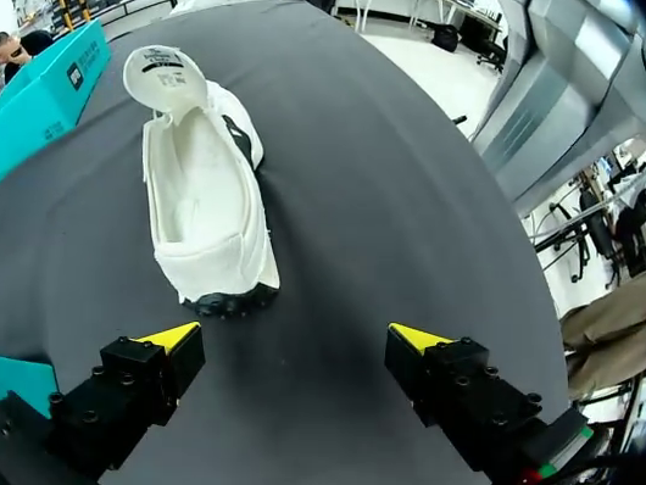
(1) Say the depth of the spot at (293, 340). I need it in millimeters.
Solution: 211 millimeters
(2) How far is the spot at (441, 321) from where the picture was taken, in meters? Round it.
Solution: 0.24 meters
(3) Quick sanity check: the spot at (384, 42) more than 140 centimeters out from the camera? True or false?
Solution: True
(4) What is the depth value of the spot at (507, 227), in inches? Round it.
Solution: 12 inches
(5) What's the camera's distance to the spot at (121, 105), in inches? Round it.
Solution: 12 inches
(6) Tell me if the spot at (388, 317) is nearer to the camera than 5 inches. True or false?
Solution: False
